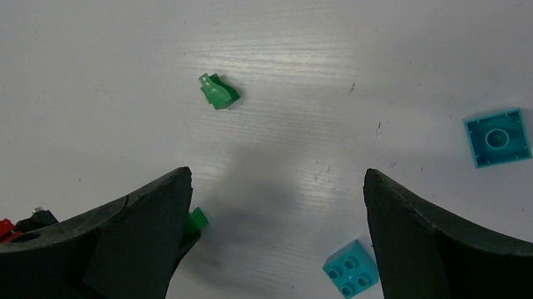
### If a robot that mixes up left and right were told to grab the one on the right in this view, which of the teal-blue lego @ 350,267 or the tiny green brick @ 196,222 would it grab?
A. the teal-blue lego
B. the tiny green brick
B.

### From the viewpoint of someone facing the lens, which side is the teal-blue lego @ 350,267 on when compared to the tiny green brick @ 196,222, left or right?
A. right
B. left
B.

